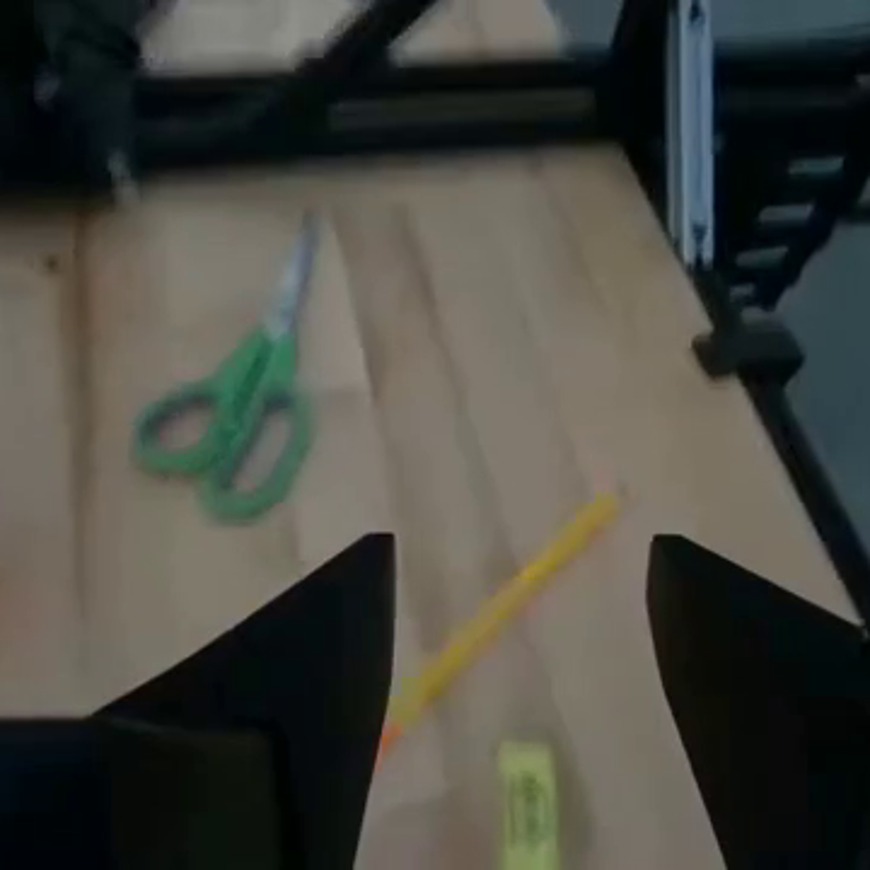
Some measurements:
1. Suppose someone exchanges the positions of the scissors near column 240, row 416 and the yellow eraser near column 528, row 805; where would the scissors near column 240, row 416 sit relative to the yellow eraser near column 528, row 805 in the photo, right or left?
Right.
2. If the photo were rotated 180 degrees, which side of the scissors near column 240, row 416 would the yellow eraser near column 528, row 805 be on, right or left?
Left.
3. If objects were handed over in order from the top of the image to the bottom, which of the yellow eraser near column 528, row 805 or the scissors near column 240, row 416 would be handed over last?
The yellow eraser.
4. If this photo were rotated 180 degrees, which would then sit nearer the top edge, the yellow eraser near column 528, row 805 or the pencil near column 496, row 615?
The yellow eraser.
